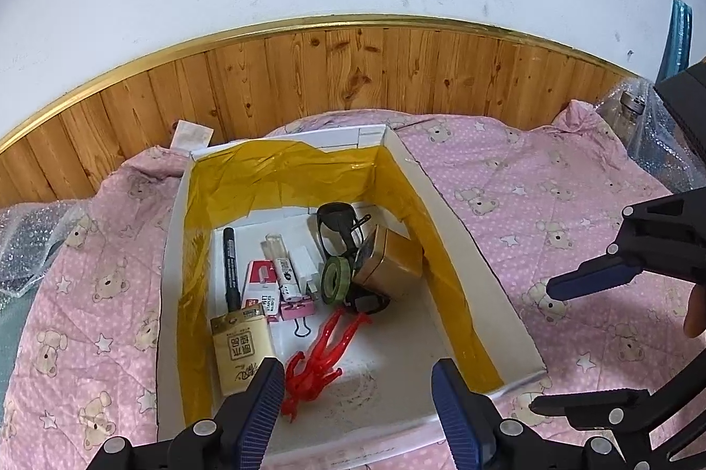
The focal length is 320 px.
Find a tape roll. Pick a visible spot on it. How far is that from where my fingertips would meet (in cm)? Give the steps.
Where the fingertips would meet: pixel (356, 365), depth ≈ 13.1 cm
Tape roll: pixel (337, 269), depth ≈ 30.9 cm
Ahead = object depth - fingertip depth = 30.9 - 13.1 = 17.8 cm
Right of the fingertips ≈ -1.8 cm
Down from the fingertips ≈ -4.5 cm
Total distance = sqrt(ahead^2 + right^2 + down^2) = sqrt(17.8^2 + (-1.8)^2 + (-4.5)^2) = 18.4 cm
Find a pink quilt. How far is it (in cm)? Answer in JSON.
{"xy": [100, 283], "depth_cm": 31.9}
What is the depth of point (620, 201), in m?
0.464
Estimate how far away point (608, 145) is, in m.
0.553
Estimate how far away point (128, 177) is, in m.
0.396
